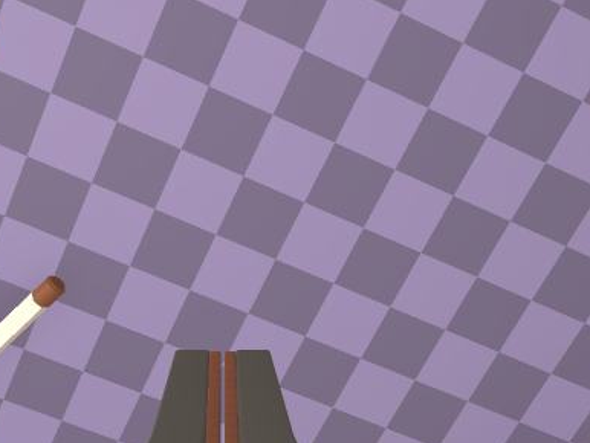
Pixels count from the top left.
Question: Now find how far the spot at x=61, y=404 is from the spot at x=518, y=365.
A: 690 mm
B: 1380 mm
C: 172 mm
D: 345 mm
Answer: C: 172 mm

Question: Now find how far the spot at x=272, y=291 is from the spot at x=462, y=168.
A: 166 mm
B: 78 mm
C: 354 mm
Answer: B: 78 mm

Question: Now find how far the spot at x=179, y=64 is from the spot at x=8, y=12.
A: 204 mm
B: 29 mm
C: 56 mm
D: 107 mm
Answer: C: 56 mm

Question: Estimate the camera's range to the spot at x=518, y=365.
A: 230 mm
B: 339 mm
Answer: A: 230 mm

